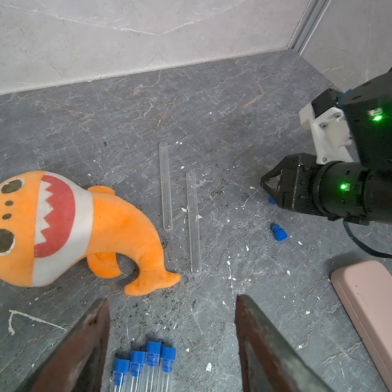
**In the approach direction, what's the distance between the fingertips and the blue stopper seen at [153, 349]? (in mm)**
Something like 75 millimetres.

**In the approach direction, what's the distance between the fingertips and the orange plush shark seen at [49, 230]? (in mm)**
Something like 116 millimetres.

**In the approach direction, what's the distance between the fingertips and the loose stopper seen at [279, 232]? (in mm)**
Something like 198 millimetres.

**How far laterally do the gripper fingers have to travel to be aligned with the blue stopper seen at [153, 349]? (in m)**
About 0.020 metres to the left, I think.

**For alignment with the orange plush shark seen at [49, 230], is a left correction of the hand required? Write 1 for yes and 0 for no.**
1

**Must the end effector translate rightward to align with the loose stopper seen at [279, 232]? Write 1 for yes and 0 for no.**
1

